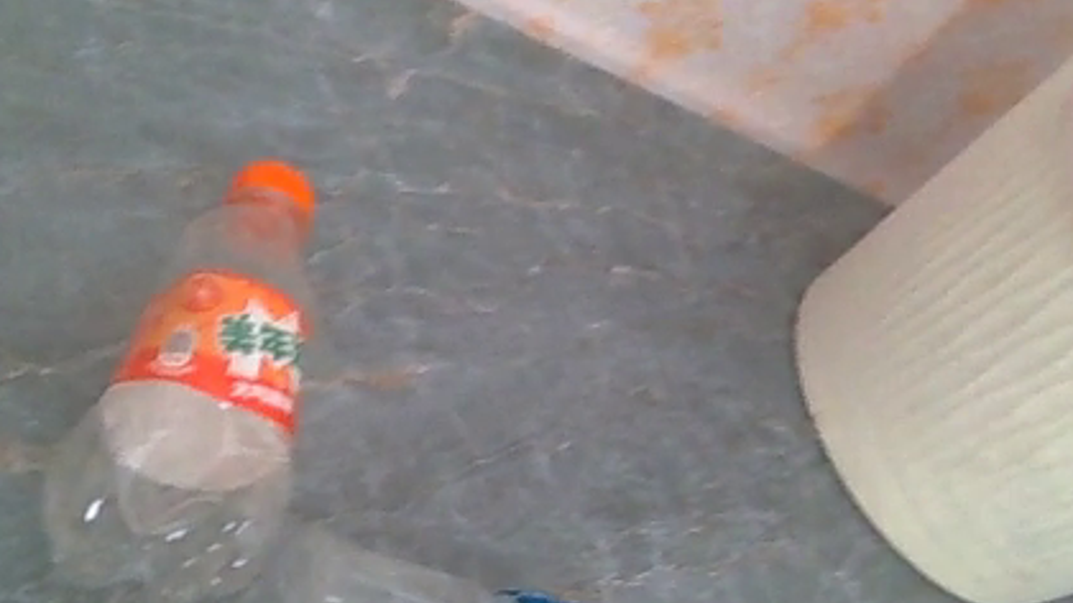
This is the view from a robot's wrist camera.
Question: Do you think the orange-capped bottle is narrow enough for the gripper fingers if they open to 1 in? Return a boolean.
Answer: False

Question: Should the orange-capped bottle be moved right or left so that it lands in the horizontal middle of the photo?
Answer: right

